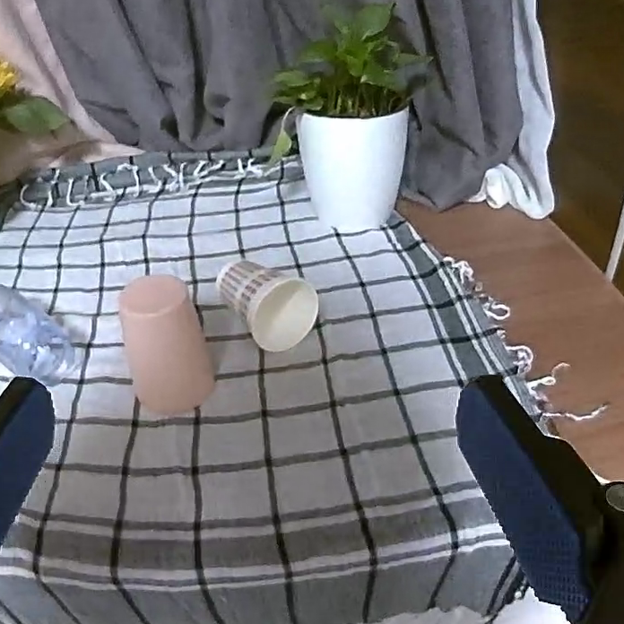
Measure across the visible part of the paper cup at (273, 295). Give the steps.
Actual size ~ 6.5 cm
Opposite edges: (242, 319), (299, 277)
Size in pixels = sqrt((299 - 242)**2 + (319 - 277)**2) = 71 px
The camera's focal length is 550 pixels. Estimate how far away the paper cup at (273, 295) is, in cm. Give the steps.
Depth = focal length * actual size / size in pixels = 550 * 6.5 / 71 = 50.4 cm
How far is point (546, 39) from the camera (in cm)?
62.1
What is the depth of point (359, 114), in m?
0.66
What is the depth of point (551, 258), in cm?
61.2
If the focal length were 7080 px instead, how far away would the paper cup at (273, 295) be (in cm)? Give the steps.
Depth = focal length * actual size / size in pixels = 7080 * 6.5 / 71 = 648.2 cm
